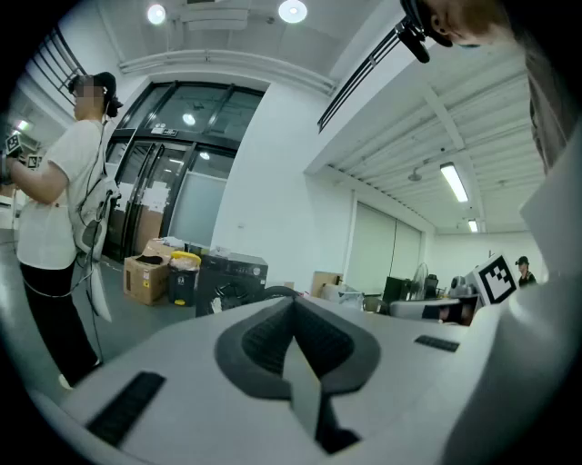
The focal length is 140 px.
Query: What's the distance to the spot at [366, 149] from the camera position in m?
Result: 1.73 m
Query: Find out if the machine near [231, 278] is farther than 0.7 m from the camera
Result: yes
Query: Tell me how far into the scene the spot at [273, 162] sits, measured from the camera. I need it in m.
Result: 2.12 m
